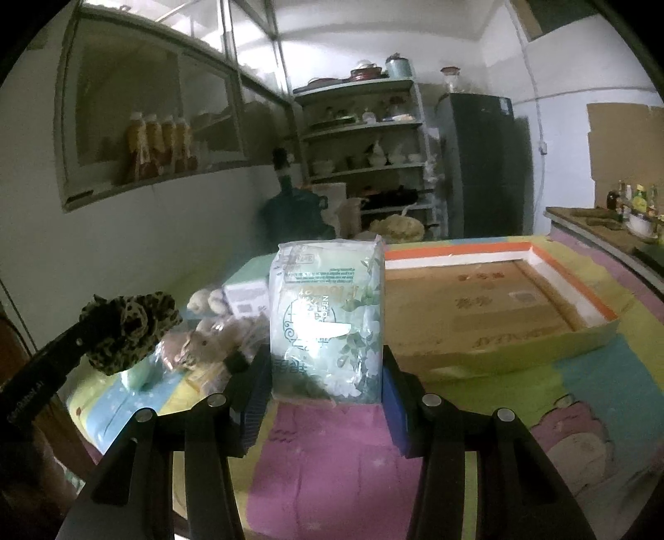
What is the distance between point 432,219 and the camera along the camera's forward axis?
1982 millimetres

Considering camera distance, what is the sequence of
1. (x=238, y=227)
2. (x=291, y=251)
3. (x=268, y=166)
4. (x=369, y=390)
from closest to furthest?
(x=369, y=390)
(x=291, y=251)
(x=238, y=227)
(x=268, y=166)

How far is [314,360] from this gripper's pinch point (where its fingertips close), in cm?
3.4

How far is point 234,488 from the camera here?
125mm

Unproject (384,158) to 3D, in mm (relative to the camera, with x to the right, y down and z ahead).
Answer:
(447, -976, 1780)

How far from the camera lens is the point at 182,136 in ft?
1.82

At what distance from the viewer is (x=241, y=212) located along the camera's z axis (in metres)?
0.91

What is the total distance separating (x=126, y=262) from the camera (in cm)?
39.9

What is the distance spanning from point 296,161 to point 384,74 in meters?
1.07

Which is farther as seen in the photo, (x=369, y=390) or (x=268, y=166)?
(x=268, y=166)

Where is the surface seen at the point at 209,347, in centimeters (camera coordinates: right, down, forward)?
(-11.4, 6.1, 22.5)

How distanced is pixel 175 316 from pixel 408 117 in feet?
6.97

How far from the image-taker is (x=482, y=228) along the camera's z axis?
1.71m

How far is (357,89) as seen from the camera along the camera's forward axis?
164.7 centimetres

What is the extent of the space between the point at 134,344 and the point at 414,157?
2089 mm

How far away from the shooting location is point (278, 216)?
106.5cm

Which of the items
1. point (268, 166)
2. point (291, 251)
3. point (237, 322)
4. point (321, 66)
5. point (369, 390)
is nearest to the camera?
point (369, 390)

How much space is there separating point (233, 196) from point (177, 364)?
77.0 cm

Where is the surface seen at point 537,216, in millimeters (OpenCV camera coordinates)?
(1735, -558, 1530)

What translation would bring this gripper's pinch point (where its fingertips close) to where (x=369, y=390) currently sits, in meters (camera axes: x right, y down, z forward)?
(0.015, 0.005, -0.037)

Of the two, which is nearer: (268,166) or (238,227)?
(238,227)

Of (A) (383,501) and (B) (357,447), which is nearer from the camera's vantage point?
(A) (383,501)

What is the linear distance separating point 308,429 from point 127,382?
210 mm

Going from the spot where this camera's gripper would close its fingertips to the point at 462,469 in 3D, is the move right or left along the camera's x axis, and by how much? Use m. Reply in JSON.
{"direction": "right", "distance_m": 0.032}

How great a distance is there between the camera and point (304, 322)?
10.1 centimetres

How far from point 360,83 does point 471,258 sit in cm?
190.0

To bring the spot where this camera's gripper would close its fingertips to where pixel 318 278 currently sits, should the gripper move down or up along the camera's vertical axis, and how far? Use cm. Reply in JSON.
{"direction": "up", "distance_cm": 3.9}
